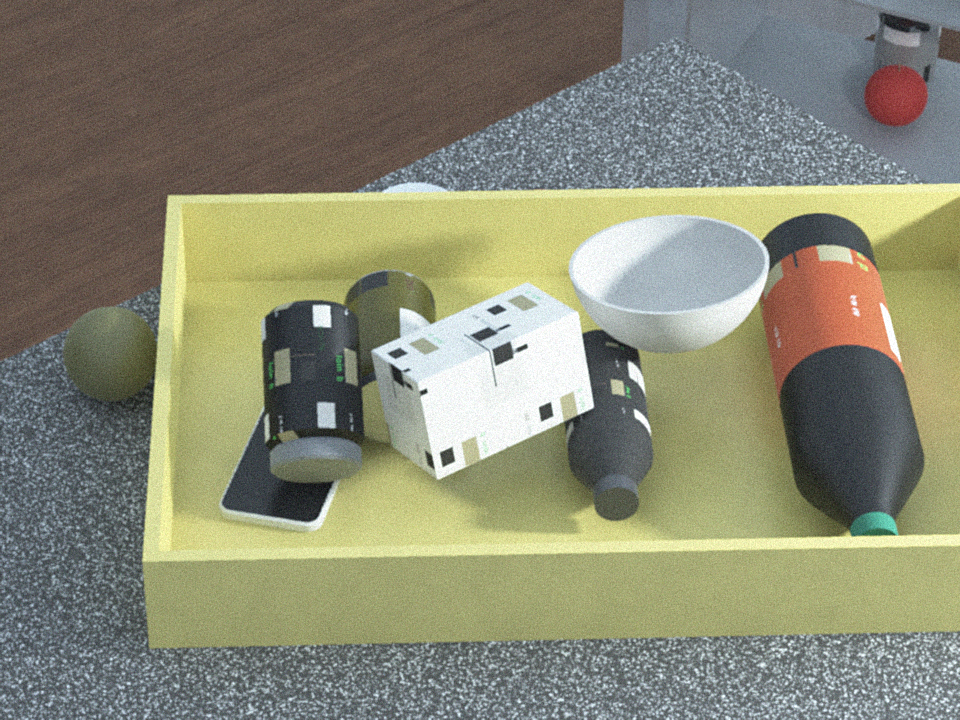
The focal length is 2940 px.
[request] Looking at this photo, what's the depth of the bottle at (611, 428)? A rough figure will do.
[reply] 2.0 m
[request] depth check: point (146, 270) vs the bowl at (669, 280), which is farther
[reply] point (146, 270)
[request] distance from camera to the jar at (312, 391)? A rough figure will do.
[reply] 2.0 m
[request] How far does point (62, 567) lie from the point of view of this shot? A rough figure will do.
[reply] 1.9 m
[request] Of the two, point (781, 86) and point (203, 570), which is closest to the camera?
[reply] point (203, 570)
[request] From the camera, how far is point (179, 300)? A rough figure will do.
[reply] 2.1 m
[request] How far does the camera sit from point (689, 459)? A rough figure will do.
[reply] 2.0 m
